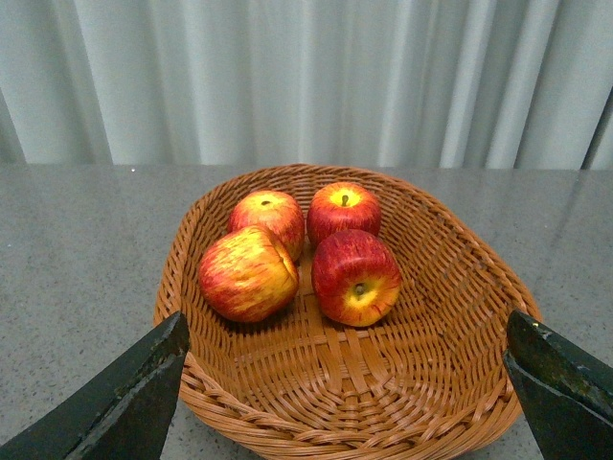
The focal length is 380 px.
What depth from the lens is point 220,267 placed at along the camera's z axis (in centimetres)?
26.2

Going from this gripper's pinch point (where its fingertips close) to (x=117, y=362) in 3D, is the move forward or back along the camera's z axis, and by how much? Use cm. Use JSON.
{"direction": "back", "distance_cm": 2.5}

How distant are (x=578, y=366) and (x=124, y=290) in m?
0.344

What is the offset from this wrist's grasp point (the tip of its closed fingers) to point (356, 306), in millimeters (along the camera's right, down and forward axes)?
(27, 29, 174)

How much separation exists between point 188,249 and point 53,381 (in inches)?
4.93

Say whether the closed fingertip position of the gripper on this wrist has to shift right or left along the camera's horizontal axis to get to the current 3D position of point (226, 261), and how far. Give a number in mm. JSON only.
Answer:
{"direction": "left", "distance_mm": 64}

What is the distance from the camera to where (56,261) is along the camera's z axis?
1.248ft

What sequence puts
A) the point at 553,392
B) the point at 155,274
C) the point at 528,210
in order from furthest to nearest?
the point at 528,210, the point at 155,274, the point at 553,392

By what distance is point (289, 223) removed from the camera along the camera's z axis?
319mm

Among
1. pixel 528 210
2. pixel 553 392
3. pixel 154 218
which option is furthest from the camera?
pixel 528 210

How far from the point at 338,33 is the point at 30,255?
1.610ft

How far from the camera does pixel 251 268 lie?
0.259 m

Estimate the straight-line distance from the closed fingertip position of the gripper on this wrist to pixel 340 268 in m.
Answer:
0.162

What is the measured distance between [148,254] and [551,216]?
0.489m

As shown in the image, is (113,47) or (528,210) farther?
(113,47)

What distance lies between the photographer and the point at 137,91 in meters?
0.589

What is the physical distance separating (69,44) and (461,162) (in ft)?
2.110

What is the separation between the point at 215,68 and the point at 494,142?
462 mm

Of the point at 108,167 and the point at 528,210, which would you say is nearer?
the point at 528,210

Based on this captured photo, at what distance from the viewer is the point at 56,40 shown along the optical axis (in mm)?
565

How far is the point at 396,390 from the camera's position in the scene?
24.3cm

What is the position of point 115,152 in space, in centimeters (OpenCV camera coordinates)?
(-30.9, -13.5, 61.6)

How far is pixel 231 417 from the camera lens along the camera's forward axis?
0.555 feet

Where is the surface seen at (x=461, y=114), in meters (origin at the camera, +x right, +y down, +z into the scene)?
(0.245, -0.192, 0.601)

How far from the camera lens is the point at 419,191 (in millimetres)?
381

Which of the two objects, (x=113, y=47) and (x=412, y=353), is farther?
(x=113, y=47)

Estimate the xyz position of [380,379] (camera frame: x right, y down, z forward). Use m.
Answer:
(0.049, 0.094, 0.250)
